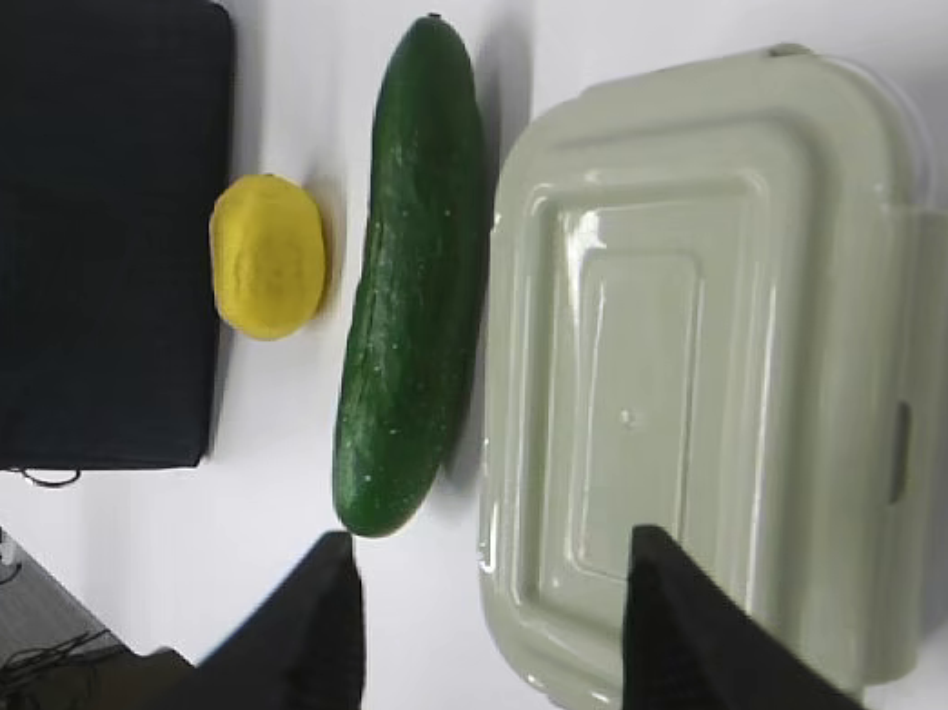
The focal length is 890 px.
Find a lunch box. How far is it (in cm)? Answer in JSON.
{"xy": [707, 364], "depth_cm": 17.2}
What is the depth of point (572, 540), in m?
0.202
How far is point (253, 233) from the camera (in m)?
0.354
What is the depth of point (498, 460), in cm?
21.9
